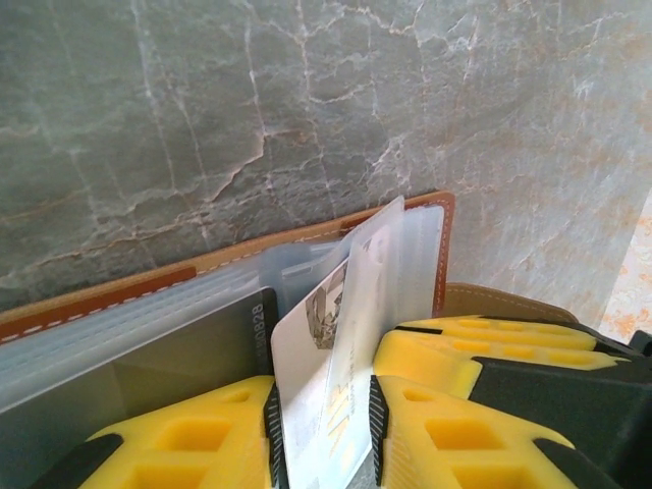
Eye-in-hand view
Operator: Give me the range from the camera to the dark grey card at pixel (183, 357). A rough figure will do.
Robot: It's roughly 8 centimeters from the lens.
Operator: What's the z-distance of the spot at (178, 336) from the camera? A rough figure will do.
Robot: Maybe 7 centimeters.
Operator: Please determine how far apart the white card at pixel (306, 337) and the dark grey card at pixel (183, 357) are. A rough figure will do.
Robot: Best guess: 3 centimeters.
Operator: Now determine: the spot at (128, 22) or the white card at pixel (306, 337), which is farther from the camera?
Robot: the white card at pixel (306, 337)
